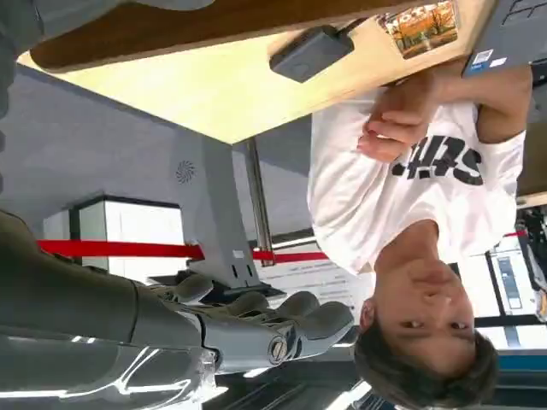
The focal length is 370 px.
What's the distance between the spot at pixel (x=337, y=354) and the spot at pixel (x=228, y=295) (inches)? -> 243.6 inches
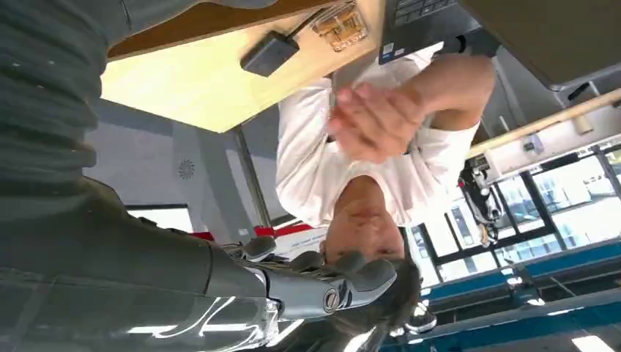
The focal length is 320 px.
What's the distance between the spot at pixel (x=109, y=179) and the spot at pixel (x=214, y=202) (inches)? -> 61.6 inches
